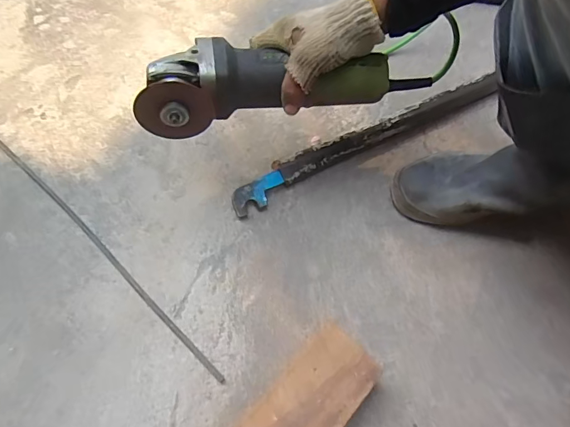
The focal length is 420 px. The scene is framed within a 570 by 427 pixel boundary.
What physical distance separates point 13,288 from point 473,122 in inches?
25.82

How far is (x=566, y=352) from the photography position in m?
0.483

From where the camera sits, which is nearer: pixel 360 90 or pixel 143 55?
pixel 360 90

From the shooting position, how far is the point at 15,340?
1.497 feet

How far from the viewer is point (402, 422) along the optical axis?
0.438 metres

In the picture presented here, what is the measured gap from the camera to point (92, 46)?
672 millimetres

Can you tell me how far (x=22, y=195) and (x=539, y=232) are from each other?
668 mm

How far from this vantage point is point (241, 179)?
1.882 ft

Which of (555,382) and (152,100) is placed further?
(555,382)

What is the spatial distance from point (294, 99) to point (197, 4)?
40.5cm

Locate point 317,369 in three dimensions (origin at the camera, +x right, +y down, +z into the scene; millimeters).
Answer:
(31, 149, 405)

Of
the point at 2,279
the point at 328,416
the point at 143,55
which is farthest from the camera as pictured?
the point at 143,55

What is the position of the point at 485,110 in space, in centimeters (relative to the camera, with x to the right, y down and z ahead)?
(30.9, -15.9, 65.2)

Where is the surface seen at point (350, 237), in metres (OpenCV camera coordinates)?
(0.083, 0.031, 0.535)

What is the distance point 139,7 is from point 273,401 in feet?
2.166

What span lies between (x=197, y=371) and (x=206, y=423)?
5.2 centimetres

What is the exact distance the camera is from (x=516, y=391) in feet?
1.496

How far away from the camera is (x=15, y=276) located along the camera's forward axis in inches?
19.29

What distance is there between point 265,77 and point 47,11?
49.6cm

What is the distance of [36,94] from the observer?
619mm

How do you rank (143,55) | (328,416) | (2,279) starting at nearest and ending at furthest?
1. (328,416)
2. (2,279)
3. (143,55)

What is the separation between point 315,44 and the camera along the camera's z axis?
42.1cm

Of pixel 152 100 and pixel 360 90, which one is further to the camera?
pixel 360 90
